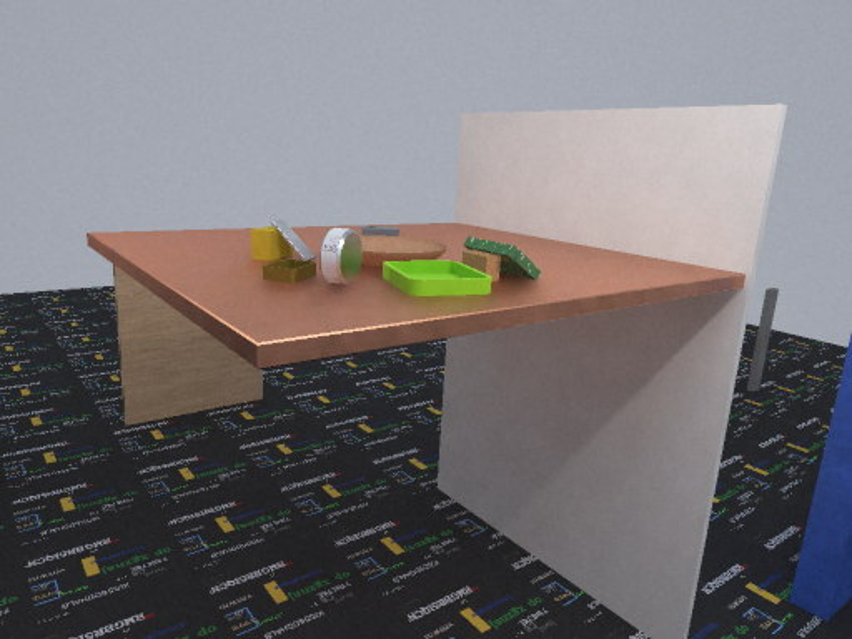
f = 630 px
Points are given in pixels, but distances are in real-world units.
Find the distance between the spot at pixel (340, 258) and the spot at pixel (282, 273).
4 in
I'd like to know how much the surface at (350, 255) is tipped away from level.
90°
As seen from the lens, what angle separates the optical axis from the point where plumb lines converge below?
75°
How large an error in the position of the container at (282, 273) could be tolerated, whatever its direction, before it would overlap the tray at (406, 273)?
4 in
